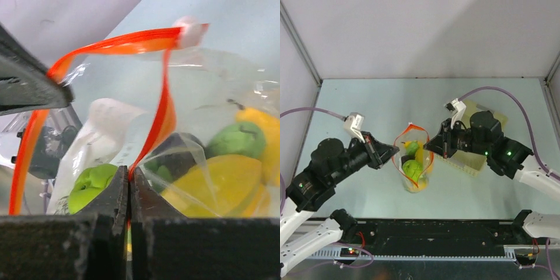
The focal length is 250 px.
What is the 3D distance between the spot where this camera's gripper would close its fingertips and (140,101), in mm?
389

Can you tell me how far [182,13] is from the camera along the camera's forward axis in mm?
560

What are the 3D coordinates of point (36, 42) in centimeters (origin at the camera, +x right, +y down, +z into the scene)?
(-27.0, -25.4, 64.0)

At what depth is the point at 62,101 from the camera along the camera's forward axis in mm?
172

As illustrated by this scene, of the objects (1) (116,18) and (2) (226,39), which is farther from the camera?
(1) (116,18)

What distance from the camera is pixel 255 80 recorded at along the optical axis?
426 millimetres

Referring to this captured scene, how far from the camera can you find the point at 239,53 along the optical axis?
45.7 cm

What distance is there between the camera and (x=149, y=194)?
0.316ft

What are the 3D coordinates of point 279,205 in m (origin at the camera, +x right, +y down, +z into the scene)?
(0.191, 0.090, 0.349)

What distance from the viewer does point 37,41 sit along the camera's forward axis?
640mm

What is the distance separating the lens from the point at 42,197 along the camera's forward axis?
58.0 centimetres

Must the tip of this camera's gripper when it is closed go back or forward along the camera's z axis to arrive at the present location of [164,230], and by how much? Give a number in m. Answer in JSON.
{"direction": "back", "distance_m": 0.116}

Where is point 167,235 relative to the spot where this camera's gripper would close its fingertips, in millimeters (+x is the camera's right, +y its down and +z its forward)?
(10, -5, -116)

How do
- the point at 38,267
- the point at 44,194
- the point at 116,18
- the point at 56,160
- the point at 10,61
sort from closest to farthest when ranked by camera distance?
the point at 38,267 → the point at 10,61 → the point at 56,160 → the point at 44,194 → the point at 116,18

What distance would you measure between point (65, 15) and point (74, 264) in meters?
0.71

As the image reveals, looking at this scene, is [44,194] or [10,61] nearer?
[10,61]

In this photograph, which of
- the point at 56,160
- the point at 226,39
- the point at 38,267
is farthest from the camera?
the point at 226,39

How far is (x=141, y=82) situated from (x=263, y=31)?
245 millimetres

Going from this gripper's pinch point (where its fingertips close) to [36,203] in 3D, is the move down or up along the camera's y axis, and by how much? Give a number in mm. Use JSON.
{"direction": "down", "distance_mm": 132}

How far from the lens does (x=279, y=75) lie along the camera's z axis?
41.0cm

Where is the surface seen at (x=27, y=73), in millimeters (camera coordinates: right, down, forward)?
(-75, -44, 163)

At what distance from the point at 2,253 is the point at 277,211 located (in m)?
0.39

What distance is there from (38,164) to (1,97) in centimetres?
27.5

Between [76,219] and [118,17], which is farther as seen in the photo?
[118,17]

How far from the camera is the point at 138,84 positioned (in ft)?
1.79

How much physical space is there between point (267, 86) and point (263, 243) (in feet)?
1.43
